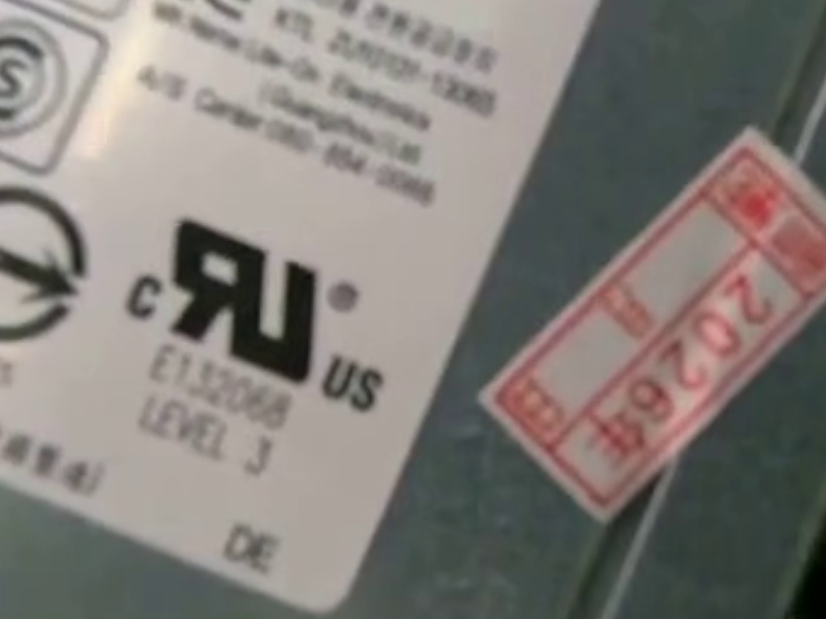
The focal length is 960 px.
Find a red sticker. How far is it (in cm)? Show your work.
Pixel: (683, 319)
Endpoints: (541, 463), (816, 188)
Size in the image = sqrt((816 - 541)**2 + (463 - 188)**2) = 389 px
Real size ~ 1.5 cm
Depth = focal length * real size / size in the image = 960 * 1.5 / 389 = 3.7 cm
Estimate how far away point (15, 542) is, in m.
0.036
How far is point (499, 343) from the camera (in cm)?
3.7
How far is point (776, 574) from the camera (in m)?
0.037
